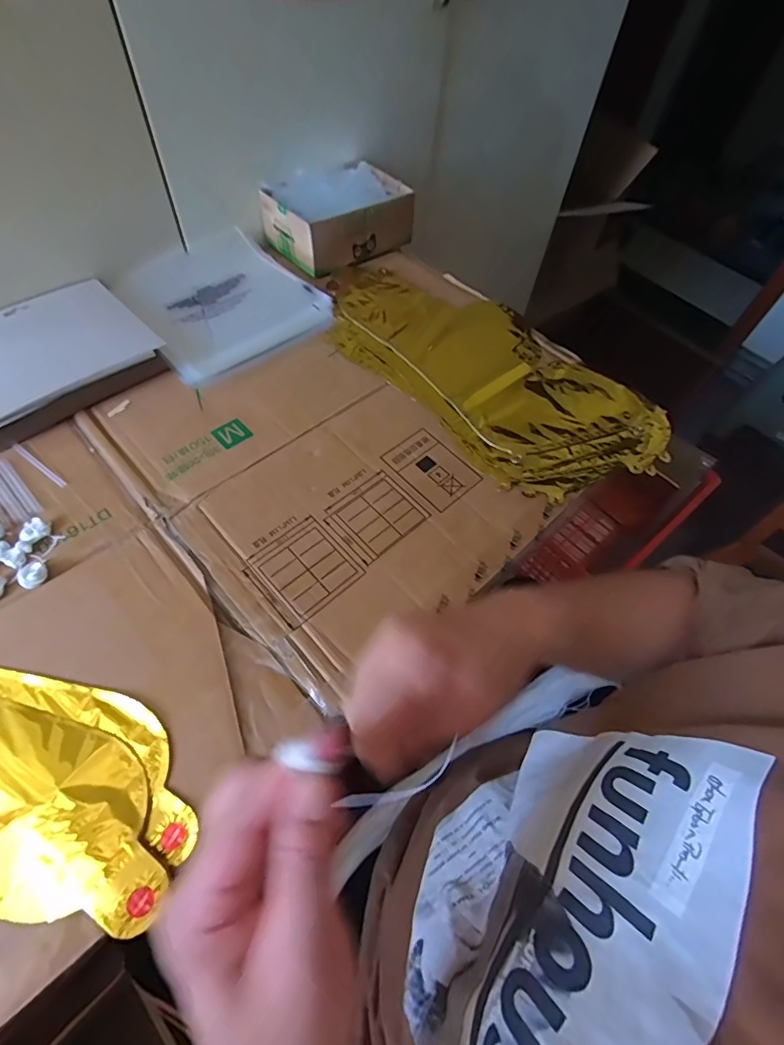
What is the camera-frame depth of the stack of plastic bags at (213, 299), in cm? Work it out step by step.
Edges: (171, 365), (328, 294)
True span parallel to the image plane ~ 22.0 cm
Span in pixels = sqrt((328 - 171)**2 + (365 - 294)**2) = 172 px
Focal length ~ 480 px
Distance = focal length * true span / span in pixels = 480 * 22.0 / 172 = 61.4 cm
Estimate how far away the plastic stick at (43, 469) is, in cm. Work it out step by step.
Edges: (14, 445), (66, 486)
True span parallel to the image plane ~ 6.4 cm
Span in pixels = sqrt((66 - 14)**2 + (486 - 445)**2) = 66 px
Distance = focal length * true span / span in pixels = 480 * 6.4 / 66 = 46.5 cm
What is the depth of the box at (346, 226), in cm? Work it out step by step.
Edges: (267, 240), (413, 190)
True span parallel to the image plane ~ 22.0 cm
Span in pixels = sqrt((413 - 267)**2 + (240 - 190)**2) = 154 px
Distance = focal length * true span / span in pixels = 480 * 22.0 / 154 = 68.6 cm
